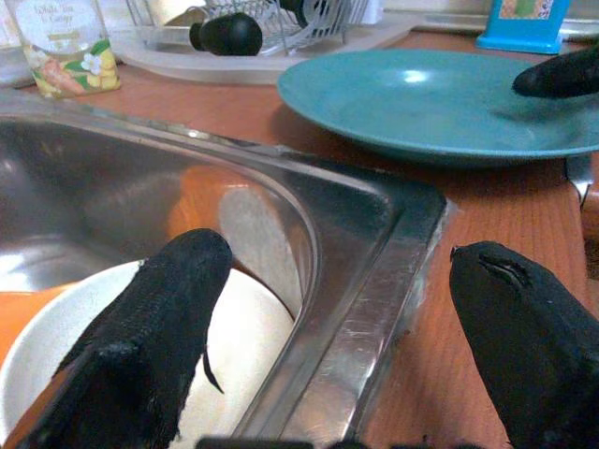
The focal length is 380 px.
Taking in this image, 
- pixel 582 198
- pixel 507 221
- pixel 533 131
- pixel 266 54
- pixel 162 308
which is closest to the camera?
pixel 162 308

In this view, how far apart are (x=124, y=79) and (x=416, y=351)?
1.446 feet

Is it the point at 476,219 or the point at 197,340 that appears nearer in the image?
the point at 197,340

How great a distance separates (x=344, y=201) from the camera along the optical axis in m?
0.204

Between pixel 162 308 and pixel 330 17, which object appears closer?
pixel 162 308

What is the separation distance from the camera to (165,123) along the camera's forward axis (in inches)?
11.98

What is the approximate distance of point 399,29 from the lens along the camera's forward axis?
62.4cm

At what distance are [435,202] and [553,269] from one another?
0.203 ft

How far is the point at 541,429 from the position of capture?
0.065 metres

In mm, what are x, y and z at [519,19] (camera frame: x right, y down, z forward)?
(323, -305, 549)

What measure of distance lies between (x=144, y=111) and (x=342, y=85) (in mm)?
179

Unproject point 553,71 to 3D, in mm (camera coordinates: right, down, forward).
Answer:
(171, -105, 252)

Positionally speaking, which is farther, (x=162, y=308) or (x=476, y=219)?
(x=476, y=219)

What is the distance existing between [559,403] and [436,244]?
121 millimetres

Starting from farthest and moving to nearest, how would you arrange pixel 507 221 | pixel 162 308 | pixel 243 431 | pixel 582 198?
1. pixel 582 198
2. pixel 507 221
3. pixel 243 431
4. pixel 162 308

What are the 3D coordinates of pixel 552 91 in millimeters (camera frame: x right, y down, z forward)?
(174, -93, 257)

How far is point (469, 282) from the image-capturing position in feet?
0.293

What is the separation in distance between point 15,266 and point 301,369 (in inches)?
14.29

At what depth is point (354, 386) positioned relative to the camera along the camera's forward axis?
0.116m

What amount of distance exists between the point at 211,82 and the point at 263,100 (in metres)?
0.090

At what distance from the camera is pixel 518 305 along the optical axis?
71 millimetres

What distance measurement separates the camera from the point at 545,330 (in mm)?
64

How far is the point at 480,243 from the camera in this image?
0.091 metres
